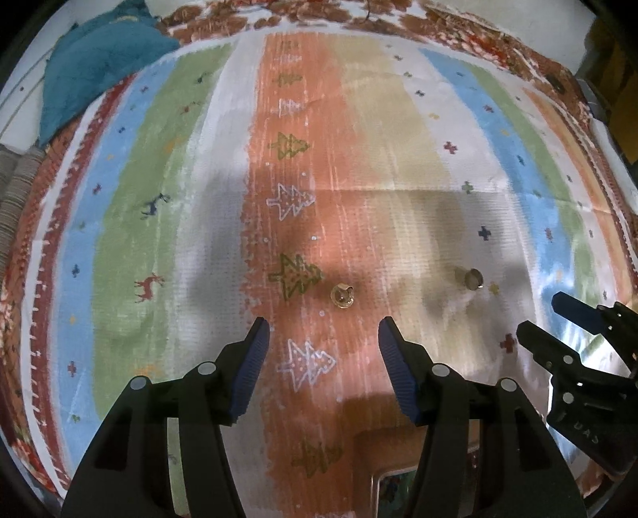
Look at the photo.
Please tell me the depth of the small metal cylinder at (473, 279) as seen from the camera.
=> 7.8 inches.
